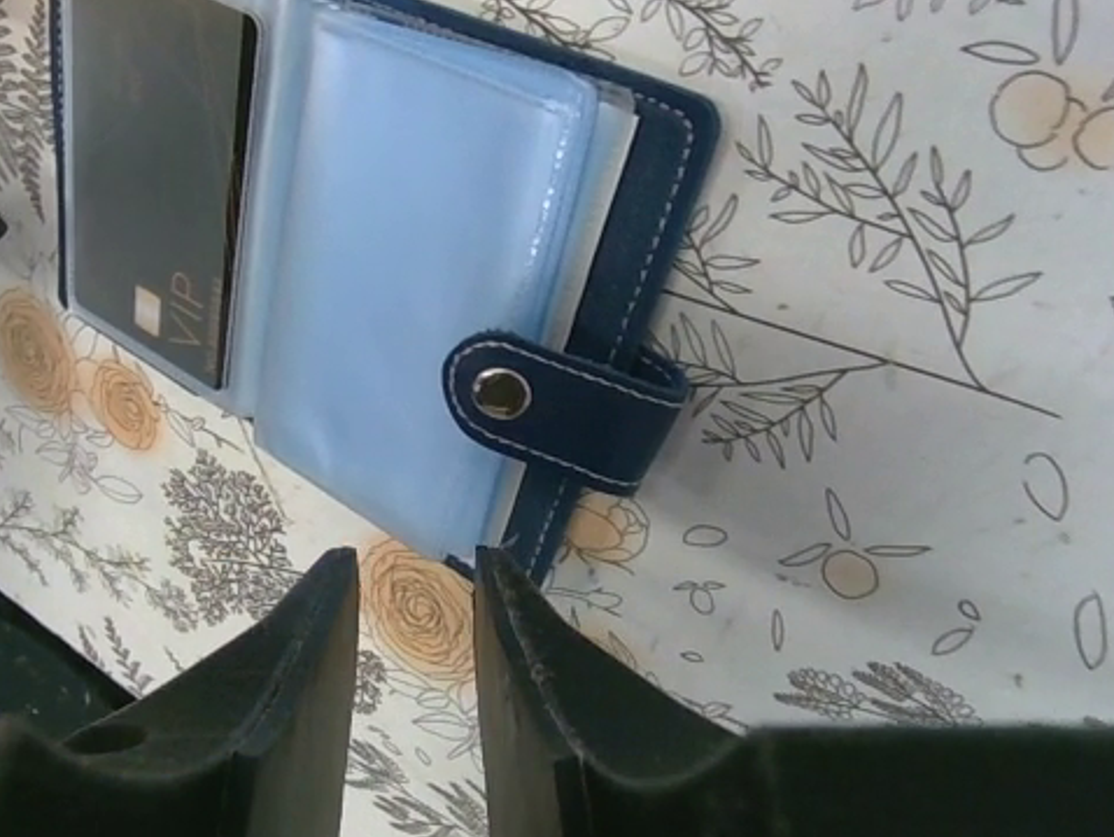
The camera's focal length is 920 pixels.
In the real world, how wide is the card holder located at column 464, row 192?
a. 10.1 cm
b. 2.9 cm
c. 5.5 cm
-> a
